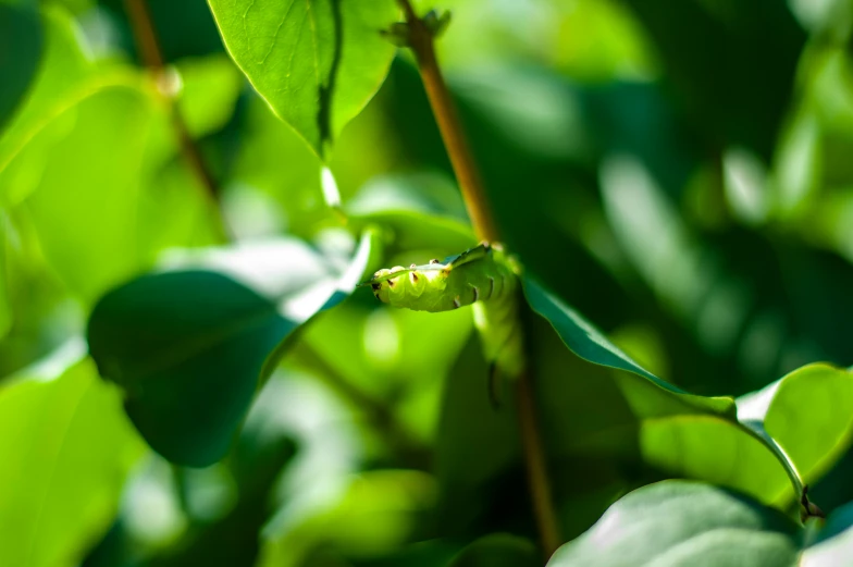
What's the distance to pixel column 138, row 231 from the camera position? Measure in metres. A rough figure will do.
The depth is 0.24 metres.
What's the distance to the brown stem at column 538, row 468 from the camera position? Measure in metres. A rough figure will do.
The depth is 0.18 metres.
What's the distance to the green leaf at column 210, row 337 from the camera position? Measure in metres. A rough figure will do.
The depth is 0.18 metres.
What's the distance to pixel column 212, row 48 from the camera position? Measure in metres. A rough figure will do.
The depth is 0.26 metres.
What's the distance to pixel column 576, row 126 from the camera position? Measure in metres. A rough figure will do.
The depth is 0.26 metres.
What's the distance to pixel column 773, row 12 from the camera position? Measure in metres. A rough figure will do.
The depth is 0.25 metres.
